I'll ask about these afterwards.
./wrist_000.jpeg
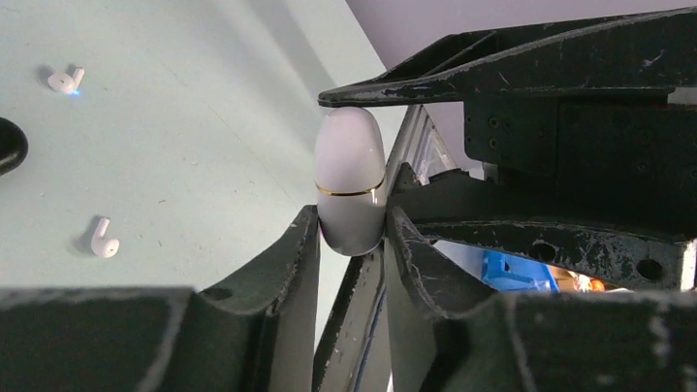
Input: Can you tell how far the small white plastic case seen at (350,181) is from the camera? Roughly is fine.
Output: about 0.13 meters
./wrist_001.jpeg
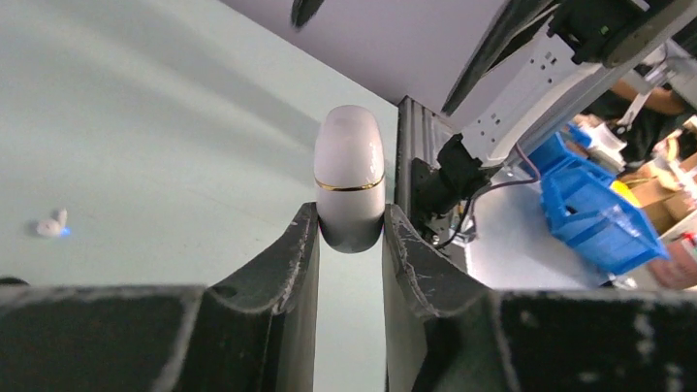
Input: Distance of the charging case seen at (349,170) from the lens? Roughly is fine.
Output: about 0.13 meters
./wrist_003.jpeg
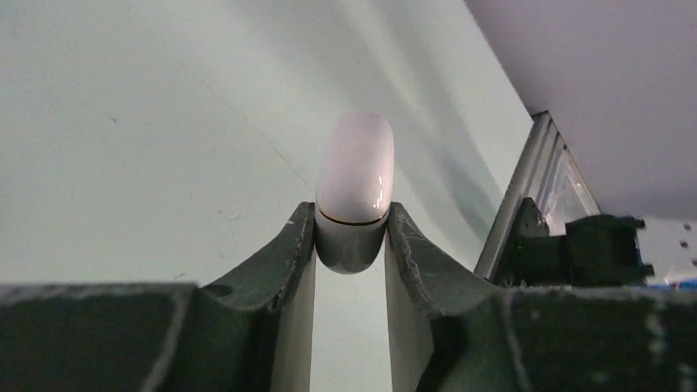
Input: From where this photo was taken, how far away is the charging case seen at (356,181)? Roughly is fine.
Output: about 0.12 meters
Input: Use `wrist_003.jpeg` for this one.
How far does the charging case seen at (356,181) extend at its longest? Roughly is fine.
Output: about 0.05 meters
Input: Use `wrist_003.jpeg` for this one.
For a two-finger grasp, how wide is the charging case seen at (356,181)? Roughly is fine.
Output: about 0.02 meters
